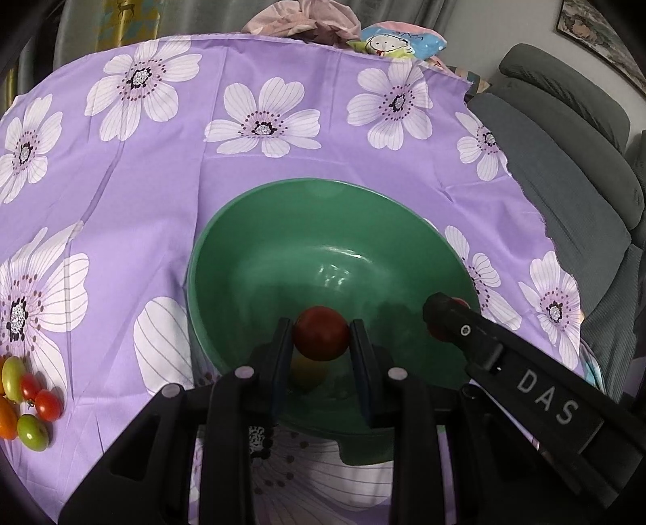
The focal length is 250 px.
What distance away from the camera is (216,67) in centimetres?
34.1

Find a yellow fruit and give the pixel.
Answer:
(309, 374)

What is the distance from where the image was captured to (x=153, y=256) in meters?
0.179

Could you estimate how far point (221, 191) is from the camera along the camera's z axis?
0.282 m

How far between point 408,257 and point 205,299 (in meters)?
0.186

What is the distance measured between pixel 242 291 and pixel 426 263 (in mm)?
168

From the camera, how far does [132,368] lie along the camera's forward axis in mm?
131

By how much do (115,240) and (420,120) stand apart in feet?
2.093

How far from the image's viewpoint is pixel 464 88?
1.618 ft

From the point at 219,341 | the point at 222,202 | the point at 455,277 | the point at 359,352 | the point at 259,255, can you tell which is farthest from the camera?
the point at 222,202

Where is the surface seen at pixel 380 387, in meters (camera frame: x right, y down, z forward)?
(0.019, 0.041, 0.072)

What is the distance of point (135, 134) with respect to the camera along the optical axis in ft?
1.043

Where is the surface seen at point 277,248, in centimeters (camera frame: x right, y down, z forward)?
(-4.4, -1.5, 23.1)

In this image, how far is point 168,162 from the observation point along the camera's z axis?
305 mm

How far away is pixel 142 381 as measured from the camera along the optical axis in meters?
0.127

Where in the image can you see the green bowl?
(259, 242)

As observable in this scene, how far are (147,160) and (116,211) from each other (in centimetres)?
13.8

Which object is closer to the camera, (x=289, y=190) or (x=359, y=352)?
(x=359, y=352)

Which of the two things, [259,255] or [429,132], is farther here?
[429,132]
